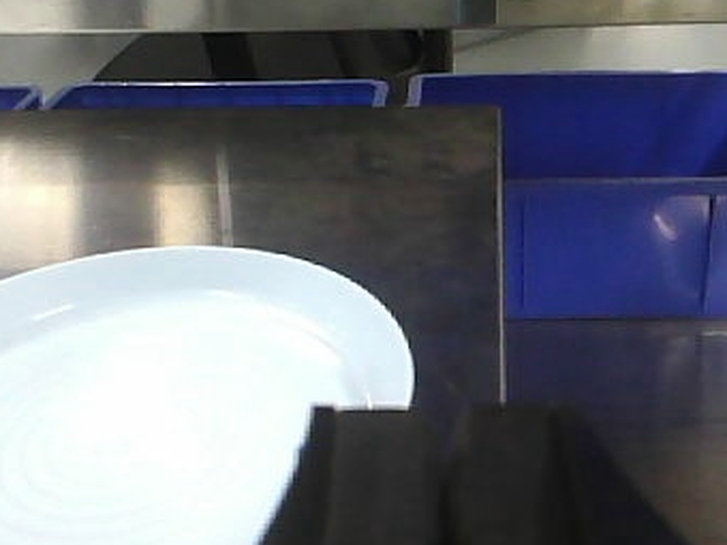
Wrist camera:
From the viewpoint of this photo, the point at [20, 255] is 46.4 centimeters away.
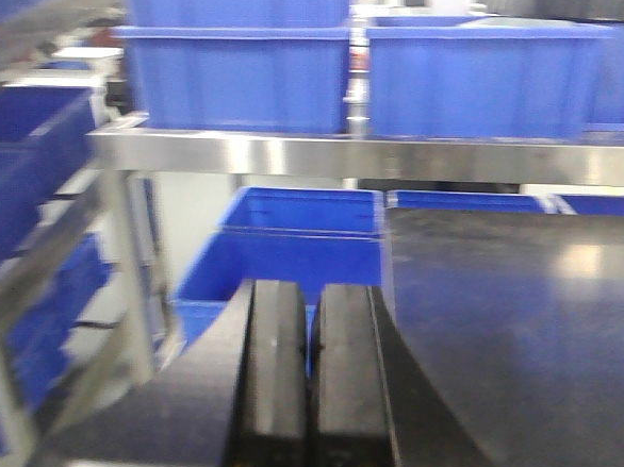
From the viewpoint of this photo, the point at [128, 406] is 6.9 centimeters away.
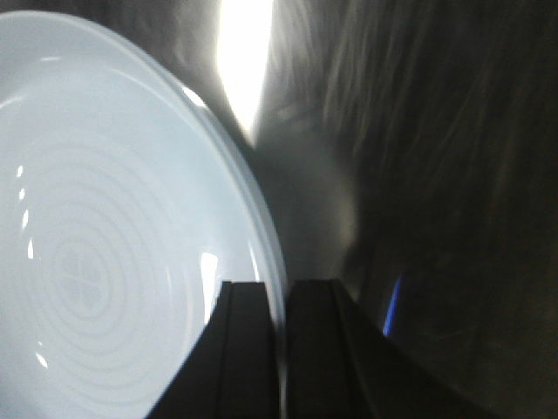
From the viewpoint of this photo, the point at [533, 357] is 12.7 centimeters away.
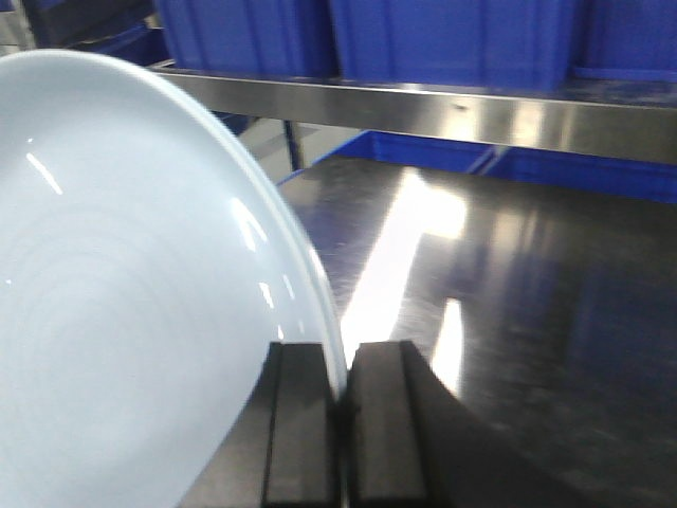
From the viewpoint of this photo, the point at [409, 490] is 7.3 centimeters away.
